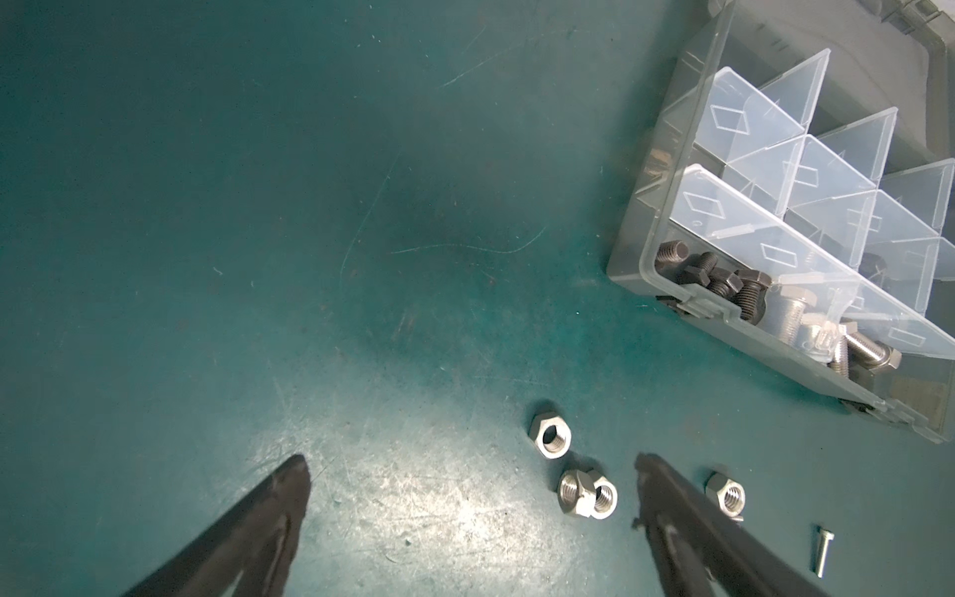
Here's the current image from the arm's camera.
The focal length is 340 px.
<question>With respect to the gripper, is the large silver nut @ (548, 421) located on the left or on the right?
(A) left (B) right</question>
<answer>B</answer>
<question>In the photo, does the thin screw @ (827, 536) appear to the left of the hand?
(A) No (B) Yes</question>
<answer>A</answer>
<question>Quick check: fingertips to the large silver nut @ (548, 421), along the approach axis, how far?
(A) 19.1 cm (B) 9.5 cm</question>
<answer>B</answer>
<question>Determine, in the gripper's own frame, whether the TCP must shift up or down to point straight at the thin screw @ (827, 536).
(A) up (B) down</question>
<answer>B</answer>
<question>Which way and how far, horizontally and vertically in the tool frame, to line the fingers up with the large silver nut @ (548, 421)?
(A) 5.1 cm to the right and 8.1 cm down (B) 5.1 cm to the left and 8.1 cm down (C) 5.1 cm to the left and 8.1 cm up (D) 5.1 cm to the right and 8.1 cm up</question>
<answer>A</answer>
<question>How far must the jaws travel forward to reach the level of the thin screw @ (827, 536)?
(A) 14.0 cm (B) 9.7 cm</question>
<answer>B</answer>
